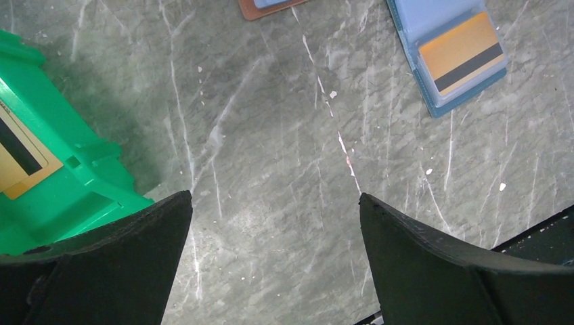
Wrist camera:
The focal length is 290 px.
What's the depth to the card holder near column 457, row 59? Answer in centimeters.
29.4 cm.
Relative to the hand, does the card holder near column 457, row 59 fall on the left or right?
Right.
